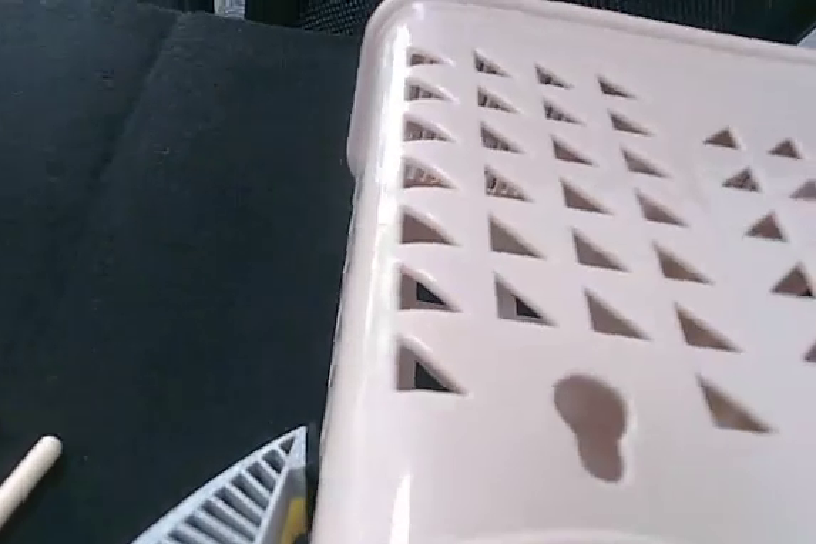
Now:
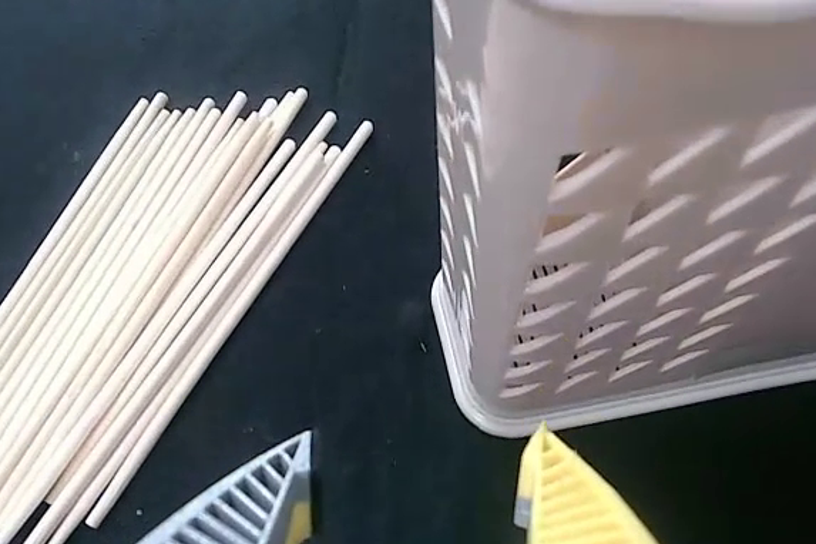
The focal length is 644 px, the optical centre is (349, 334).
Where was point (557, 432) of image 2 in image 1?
out of view
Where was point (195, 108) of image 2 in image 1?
out of view
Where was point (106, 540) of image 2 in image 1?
out of view
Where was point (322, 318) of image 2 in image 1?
out of view
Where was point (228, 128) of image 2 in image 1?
out of view
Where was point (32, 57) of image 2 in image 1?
out of view
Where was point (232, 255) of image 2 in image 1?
out of view
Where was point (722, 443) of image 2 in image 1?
out of view
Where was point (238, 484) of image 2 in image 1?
on the gripper
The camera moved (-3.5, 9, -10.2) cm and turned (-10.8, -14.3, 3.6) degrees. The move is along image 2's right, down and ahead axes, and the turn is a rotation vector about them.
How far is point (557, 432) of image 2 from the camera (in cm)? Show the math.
Same point in image 1: out of view, so can't triangulate
Depth ≈ 21.5 cm
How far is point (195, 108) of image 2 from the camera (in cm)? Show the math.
Same point in image 1: out of view, so can't triangulate
Depth ≈ 30.3 cm
